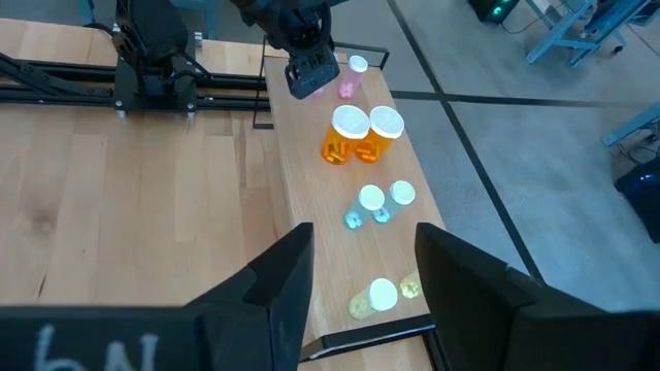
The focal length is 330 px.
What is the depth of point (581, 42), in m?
2.933
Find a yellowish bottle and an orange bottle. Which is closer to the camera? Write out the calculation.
Yellowish bottle: at (374, 300), depth: about 28.9 cm
Orange bottle: at (349, 129), depth: about 38.6 cm
Depths: 28.9 < 38.6
Answer: yellowish bottle
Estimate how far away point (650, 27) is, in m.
3.755
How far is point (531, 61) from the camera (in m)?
2.905
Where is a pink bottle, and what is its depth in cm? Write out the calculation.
Position in the image: (358, 65)
Edges: (342, 97), (361, 57)
Apparent size = sqrt((361 - 342)^2 + (97 - 57)^2) = 44 px
True size: about 6.3 cm
Distance = focal length * true size / apparent size = 330 * 6.3 / 44 = 47.2 cm
